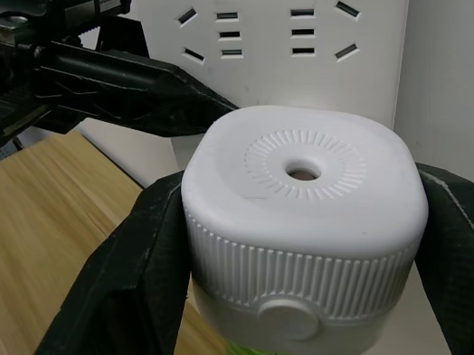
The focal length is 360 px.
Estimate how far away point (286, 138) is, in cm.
9.8
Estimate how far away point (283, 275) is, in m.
0.070
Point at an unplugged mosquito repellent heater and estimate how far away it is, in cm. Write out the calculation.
Pixel: (305, 200)
Opposite edges: (187, 219), (418, 245)
Size in pixels = sqrt((418 - 187)**2 + (245 - 219)**2) = 232 px
Physical size ~ 4.9 cm
Depth = focal length * physical size / size in pixels = 360 * 4.9 / 232 = 7.6 cm
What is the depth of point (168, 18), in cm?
11.4
